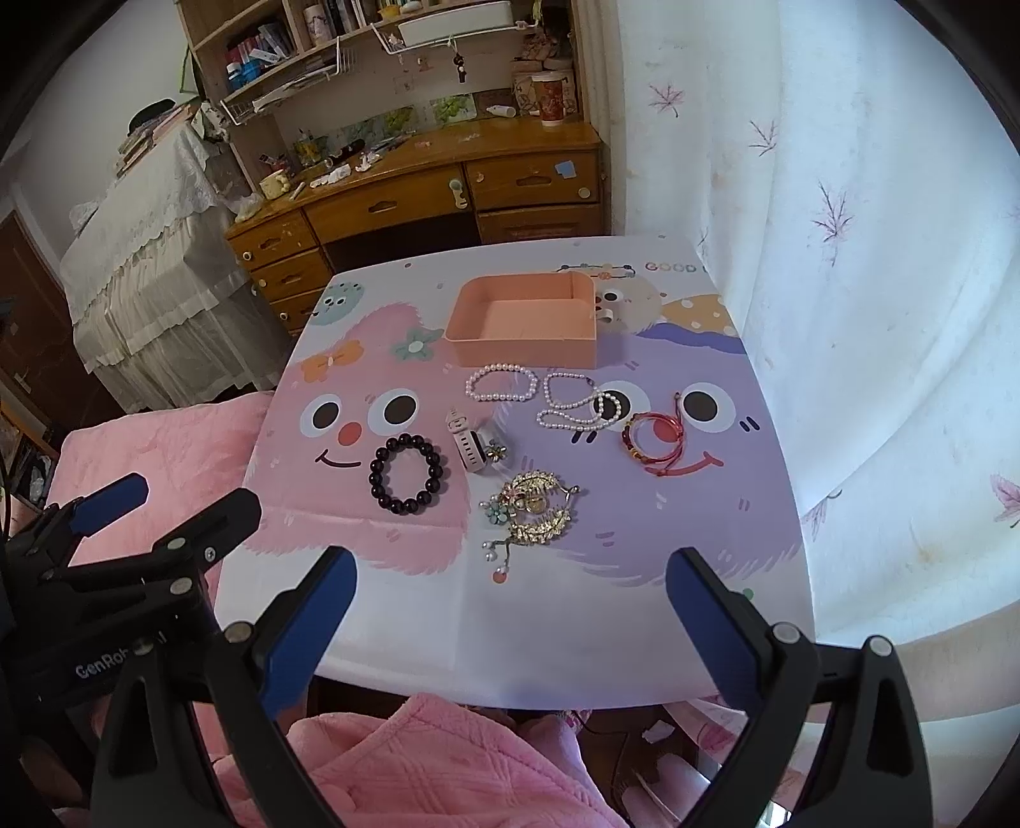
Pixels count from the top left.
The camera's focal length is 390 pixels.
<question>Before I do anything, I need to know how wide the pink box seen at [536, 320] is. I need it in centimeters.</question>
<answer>about 18.5 cm</answer>
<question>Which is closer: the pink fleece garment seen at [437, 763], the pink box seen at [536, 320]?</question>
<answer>the pink fleece garment</answer>
